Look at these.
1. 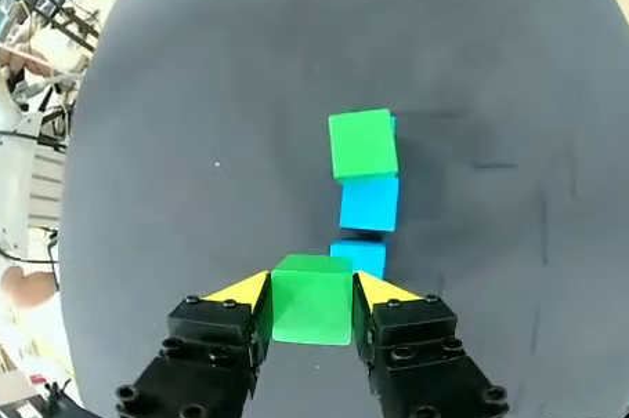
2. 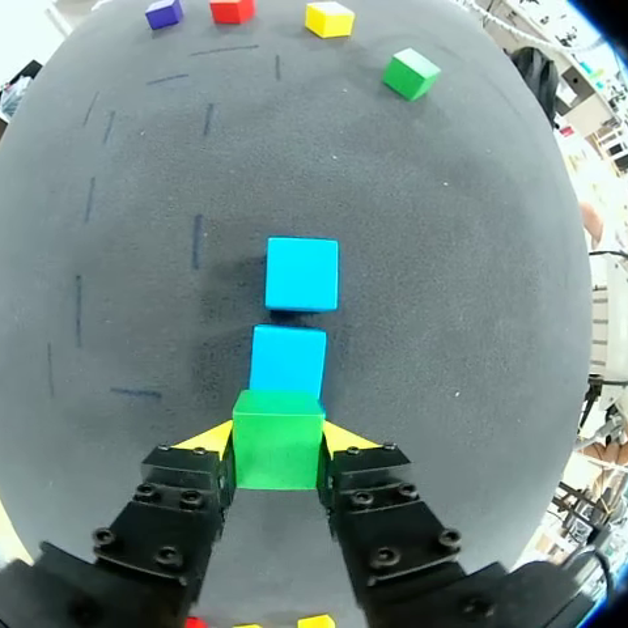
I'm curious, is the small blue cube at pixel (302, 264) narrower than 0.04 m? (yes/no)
yes
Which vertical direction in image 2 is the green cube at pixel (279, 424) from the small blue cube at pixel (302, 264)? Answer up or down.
down
